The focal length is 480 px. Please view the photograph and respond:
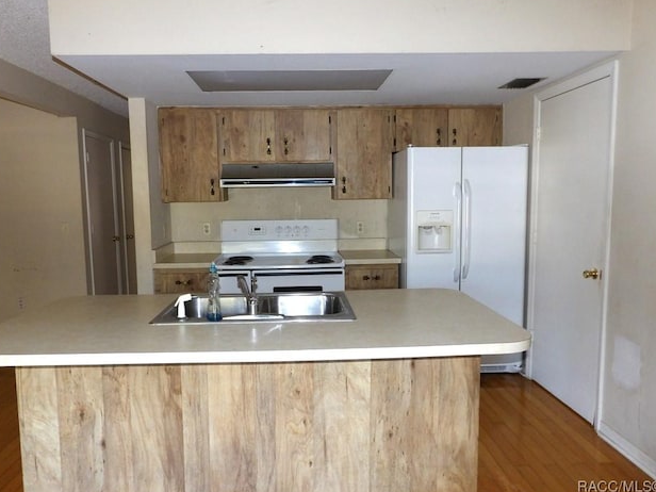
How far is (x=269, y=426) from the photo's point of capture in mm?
1826

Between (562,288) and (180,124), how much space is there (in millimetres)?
3171

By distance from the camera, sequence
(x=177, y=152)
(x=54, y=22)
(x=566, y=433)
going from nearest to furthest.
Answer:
(x=54, y=22) → (x=566, y=433) → (x=177, y=152)

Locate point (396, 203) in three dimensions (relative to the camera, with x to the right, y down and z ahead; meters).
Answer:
(0.58, -0.35, 4.04)

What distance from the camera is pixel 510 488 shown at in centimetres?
228

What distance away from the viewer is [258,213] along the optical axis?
444cm

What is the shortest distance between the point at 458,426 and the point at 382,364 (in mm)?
394

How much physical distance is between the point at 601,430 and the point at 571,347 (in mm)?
522

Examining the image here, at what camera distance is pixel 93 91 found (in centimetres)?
410

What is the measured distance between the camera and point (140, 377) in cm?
179

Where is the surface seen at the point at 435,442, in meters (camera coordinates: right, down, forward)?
(0.42, 0.76, 1.87)

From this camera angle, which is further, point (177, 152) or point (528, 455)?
point (177, 152)

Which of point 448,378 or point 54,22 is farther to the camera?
point 54,22

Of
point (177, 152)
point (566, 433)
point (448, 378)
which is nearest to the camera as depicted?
point (448, 378)

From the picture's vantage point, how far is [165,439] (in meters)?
1.81

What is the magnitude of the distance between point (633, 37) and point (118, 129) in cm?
477

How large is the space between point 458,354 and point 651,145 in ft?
5.24

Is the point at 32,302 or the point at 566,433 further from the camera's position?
the point at 32,302

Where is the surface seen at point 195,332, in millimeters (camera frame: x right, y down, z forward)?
(-507, 332, 1830)

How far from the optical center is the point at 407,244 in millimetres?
3613

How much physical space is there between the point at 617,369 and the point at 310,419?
6.07ft

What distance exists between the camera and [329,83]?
321 centimetres

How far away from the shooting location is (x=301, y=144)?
13.4 feet
